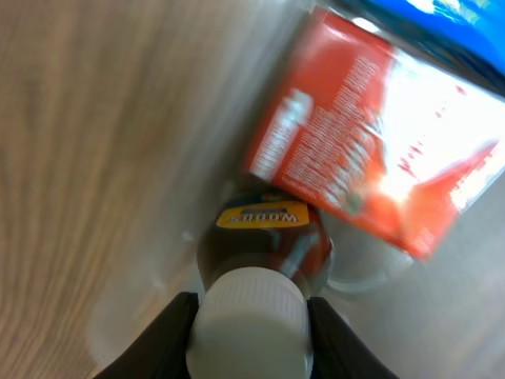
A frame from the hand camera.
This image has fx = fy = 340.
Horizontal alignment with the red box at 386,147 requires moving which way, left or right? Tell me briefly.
Right for the red box at 386,147.
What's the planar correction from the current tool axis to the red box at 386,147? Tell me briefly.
Shift 5.5 centimetres to the right and 2.8 centimetres up.
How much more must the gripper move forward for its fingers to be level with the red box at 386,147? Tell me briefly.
5.8 centimetres.
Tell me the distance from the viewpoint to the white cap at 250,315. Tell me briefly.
Somewhere near 7.4 centimetres.
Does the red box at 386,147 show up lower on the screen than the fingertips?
No.
